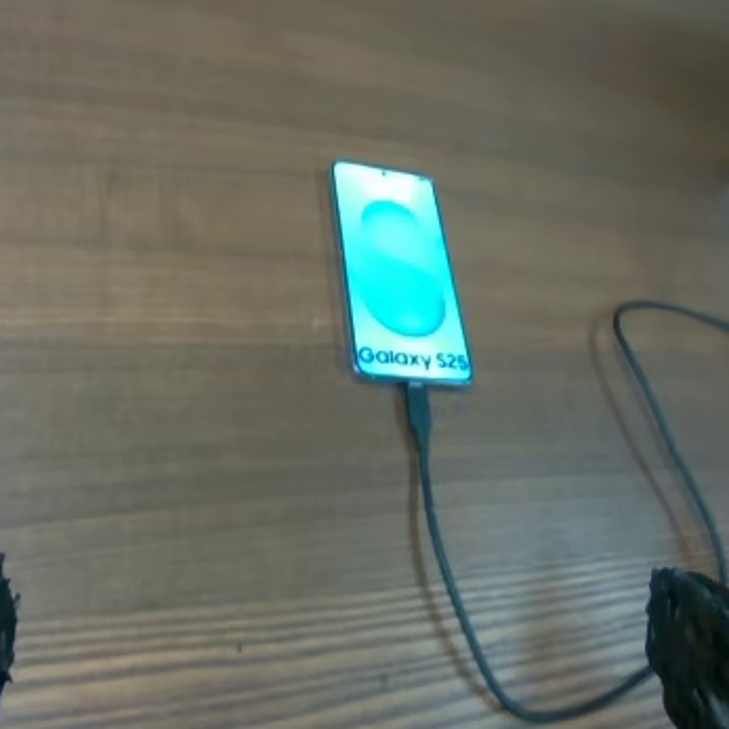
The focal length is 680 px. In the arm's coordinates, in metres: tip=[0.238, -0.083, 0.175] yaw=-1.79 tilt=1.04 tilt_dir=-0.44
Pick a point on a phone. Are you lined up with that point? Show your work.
Phone: at (410, 345)
Spot straight below the gripper: (156, 706)
Gap right in the picture: about 0.107 m
Gap up in the picture: about 0.178 m
Picture right, in the arm's axes = (cos(yaw), sin(yaw)) = (cos(-1.79), sin(-1.79)) = (-0.217, -0.976)
Picture up, in the arm's axes = (-sin(yaw), cos(yaw)) = (0.976, -0.217)
Move = gap right * picture right + gap up * picture up = 0.107 * (-0.217, -0.976) + 0.178 * (0.976, -0.217) = (0.151, -0.143) m
Target = tip + move = (0.238, -0.083) + (0.151, -0.143) = (0.389, -0.226) m
Distance to move = sqrt(0.151^2 + (-0.143)^2) = 0.208 m
Lined up (within 0.02 m)? 0.208 >= 0.02, so no
